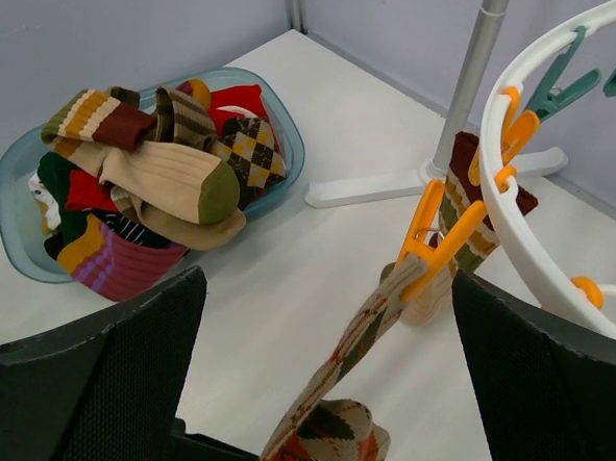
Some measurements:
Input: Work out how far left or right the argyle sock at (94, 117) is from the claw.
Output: I'd say 251 mm to the left.
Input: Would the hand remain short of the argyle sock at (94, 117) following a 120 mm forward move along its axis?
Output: yes
